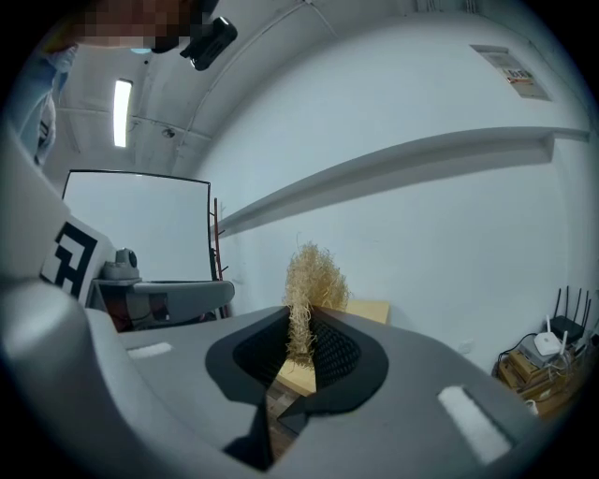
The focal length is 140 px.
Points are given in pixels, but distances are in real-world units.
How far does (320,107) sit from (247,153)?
733 millimetres

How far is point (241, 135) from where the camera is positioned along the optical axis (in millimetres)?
1207

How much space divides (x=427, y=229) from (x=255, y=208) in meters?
1.184

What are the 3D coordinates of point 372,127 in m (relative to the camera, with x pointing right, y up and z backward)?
(0.342, 0.520, -0.531)

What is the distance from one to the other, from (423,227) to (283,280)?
0.964 meters

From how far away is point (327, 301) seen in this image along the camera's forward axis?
0.109m

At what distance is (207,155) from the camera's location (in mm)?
1817

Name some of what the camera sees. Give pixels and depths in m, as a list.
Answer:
- straw-coloured fibre scrubber [315,271]: 0.109 m

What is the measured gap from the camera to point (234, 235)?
1471mm

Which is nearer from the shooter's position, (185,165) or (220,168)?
(220,168)

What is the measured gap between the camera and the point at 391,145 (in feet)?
1.614

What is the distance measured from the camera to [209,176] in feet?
5.500

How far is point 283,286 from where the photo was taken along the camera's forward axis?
1070mm

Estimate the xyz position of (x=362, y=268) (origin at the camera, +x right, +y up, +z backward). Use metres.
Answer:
(0.335, -0.170, -0.723)

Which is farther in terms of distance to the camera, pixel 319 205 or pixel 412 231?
pixel 319 205

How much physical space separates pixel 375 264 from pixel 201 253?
116.1 cm

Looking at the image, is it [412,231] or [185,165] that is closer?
[412,231]

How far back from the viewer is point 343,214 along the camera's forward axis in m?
0.786
